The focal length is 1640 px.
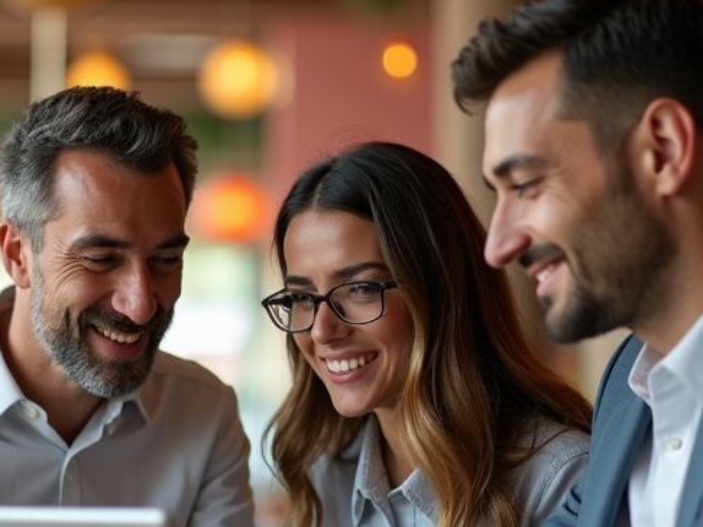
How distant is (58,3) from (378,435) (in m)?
2.98

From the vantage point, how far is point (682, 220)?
1568 millimetres

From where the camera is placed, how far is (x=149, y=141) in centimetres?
219

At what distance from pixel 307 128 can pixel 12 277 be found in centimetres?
909

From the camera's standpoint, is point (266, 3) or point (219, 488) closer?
point (219, 488)

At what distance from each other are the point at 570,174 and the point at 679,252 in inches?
5.0

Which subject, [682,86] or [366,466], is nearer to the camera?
[682,86]

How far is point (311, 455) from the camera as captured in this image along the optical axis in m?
2.45

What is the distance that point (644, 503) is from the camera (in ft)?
5.61

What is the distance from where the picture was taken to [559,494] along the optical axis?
223 cm

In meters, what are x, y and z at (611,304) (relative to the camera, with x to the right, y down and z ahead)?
(0.24, 0.04, 1.57)

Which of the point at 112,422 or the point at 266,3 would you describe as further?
the point at 266,3

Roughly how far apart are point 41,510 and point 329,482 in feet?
3.89

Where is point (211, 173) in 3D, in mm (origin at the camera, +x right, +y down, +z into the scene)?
(-1329, -860, 15615)

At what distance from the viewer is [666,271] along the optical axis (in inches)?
62.0

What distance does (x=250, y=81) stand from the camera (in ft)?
28.5

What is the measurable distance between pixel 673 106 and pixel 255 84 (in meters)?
7.23

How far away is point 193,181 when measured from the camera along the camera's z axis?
2.40 m

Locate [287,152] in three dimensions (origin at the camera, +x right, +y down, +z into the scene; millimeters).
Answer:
(-446, -762, 11351)

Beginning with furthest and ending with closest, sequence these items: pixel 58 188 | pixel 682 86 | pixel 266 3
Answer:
1. pixel 266 3
2. pixel 58 188
3. pixel 682 86

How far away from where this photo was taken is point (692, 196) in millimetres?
1567

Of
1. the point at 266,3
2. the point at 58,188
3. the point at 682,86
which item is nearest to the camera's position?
the point at 682,86

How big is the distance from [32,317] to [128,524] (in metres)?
1.05
